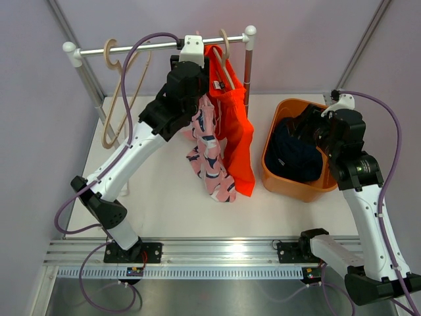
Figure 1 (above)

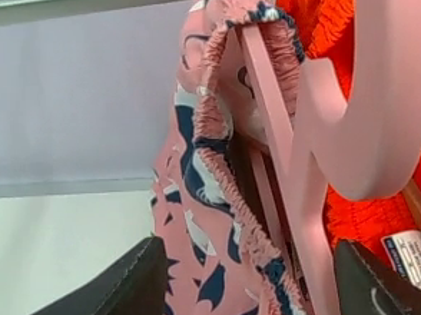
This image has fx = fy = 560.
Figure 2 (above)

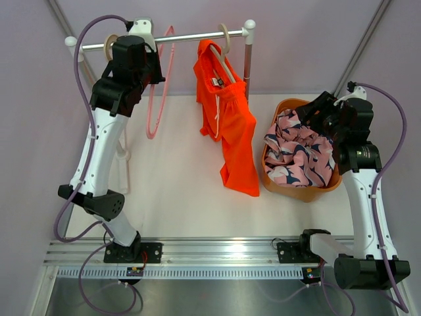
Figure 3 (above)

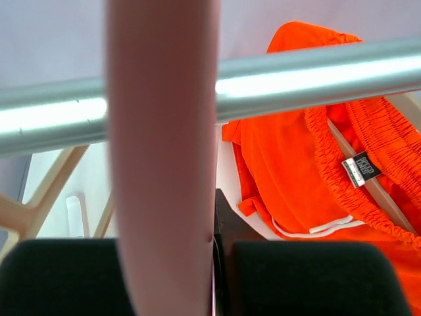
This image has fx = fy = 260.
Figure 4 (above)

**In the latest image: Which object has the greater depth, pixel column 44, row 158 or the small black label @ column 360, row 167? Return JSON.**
{"estimate": "pixel column 44, row 158"}

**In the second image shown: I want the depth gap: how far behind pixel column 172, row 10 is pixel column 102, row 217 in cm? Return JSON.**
{"estimate_cm": 16.3}

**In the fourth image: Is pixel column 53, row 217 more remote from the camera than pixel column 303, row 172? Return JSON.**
{"estimate": true}

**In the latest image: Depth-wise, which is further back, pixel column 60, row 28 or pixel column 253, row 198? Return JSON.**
{"estimate": "pixel column 253, row 198"}

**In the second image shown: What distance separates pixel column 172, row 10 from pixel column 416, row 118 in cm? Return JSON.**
{"estimate_cm": 45.9}

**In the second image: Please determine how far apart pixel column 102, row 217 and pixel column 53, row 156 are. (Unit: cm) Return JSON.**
{"estimate_cm": 9.4}

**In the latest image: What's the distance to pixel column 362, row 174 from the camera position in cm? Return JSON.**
{"estimate_cm": 27.4}

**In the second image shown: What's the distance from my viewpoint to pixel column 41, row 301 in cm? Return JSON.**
{"estimate_cm": 62.3}

